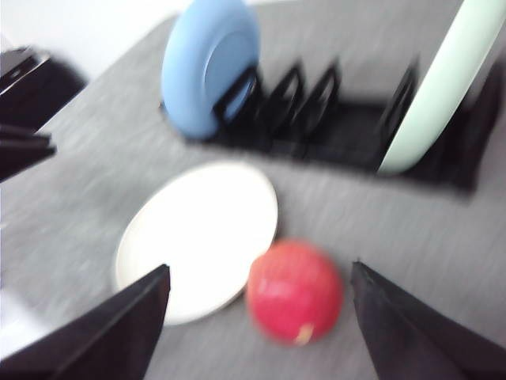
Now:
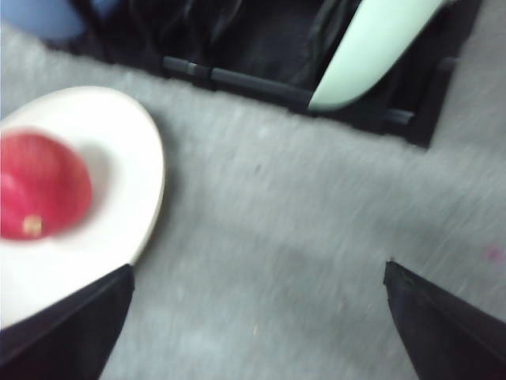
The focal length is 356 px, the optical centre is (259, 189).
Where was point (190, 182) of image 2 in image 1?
[291, 227]
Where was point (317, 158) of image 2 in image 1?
[386, 209]
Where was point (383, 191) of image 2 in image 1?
[438, 232]
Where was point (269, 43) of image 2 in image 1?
[346, 132]
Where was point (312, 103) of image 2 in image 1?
[381, 168]
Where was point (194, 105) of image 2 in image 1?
[292, 175]
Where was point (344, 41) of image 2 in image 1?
[399, 130]
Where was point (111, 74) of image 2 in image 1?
[232, 156]
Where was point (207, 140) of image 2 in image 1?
[303, 198]
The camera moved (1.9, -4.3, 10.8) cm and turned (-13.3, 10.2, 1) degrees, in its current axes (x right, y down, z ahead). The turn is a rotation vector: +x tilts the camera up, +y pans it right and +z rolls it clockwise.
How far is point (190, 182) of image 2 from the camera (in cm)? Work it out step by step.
Same point in image 1: (291, 227)
Lens distortion: small
With the camera's turn undone = (291, 227) rotated by (13.3, -10.2, -1) degrees = (227, 144)
Shift in y = 144 − 182 = -38 px
Pixels from centre = 144 − 189 = -45 px
Depth = (focal length × move down − pixels from centre × move ahead) / shift = (356 × (-4.3) − (-45) × 10.8) / (-38) = (-1530.8 − (-486)) / (-38) = -1044.8 / (-38) = 27.5 cm
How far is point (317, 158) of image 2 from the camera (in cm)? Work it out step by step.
Same point in image 1: (386, 209)
Lens distortion: small
With the camera's turn undone = (386, 209) rotated by (13.3, -10.2, -1) degrees = (319, 125)
Shift in y = 125 − 158 = -33 px
Pixels from centre = 125 − 189 = -64 px
Depth = (focal length × move down − pixels from centre × move ahead) / shift = (356 × (-4.3) − (-64) × 10.8) / (-33) = (-1530.8 − (-691.2)) / (-33) = -839.6 / (-33) = 25.4 cm
